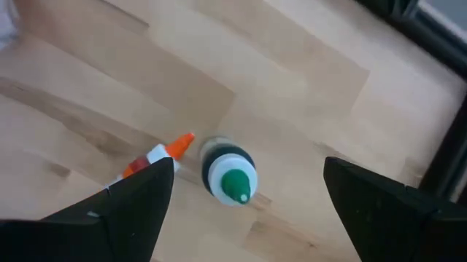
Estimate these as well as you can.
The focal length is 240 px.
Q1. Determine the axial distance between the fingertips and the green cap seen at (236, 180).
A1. 1.1 centimetres

